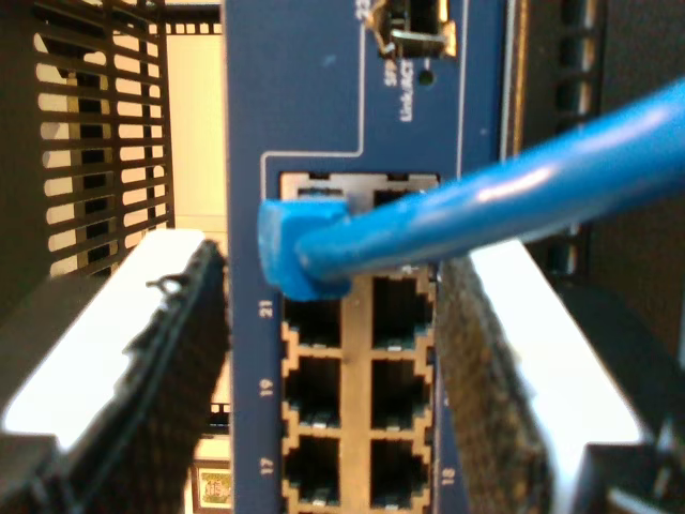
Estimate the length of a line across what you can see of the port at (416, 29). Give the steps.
Actual size ~ 1.3 cm
Endpoints: (370, 29), (455, 29)
Apparent size = 455 - 370 = 85 px
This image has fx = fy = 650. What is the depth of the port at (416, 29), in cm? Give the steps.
Depth = focal length * actual size / apparent size = 650 * 1.3 / 85 = 9.9 cm
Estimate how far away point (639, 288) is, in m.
0.10
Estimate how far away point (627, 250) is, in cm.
9.5
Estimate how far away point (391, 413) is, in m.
0.12
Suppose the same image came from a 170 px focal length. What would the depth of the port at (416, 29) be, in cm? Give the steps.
Depth = focal length * actual size / apparent size = 170 * 1.3 / 85 = 2.6 cm
